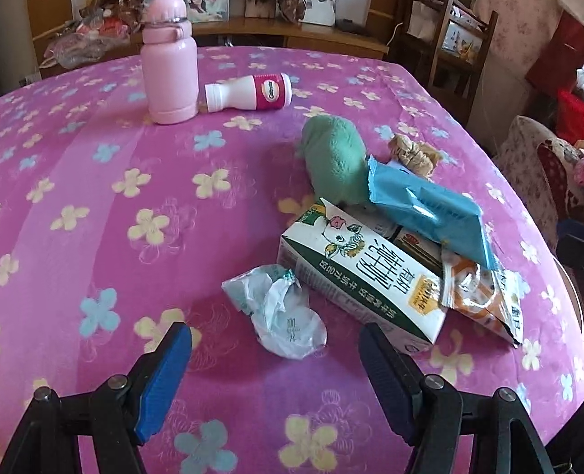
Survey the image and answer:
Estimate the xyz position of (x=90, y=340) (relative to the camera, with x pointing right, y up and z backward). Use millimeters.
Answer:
(-138, -69, -143)

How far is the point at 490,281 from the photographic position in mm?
170

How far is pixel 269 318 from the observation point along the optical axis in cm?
14.5

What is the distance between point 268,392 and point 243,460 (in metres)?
0.047

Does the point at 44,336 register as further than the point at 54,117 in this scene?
No

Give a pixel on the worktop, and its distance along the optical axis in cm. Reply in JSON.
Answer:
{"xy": [47, 225], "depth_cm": 19.2}

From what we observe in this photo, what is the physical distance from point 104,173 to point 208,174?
0.395ft

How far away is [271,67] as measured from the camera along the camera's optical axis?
0.486 m

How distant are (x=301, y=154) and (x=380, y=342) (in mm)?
239

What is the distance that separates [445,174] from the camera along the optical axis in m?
0.327

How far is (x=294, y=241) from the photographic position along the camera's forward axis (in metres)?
0.175

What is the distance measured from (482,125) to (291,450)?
6.161 feet

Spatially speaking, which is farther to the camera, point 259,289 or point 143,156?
point 143,156

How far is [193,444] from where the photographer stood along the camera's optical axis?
119 millimetres

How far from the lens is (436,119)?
0.453 meters

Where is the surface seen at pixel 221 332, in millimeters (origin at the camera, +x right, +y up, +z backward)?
(-45, -61, -166)

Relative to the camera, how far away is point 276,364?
0.521ft

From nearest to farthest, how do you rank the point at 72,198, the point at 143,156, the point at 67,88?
1. the point at 72,198
2. the point at 143,156
3. the point at 67,88

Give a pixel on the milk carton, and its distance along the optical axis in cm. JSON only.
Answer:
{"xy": [364, 276], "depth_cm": 16.3}

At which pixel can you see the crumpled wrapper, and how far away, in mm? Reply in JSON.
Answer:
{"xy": [279, 310], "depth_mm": 151}
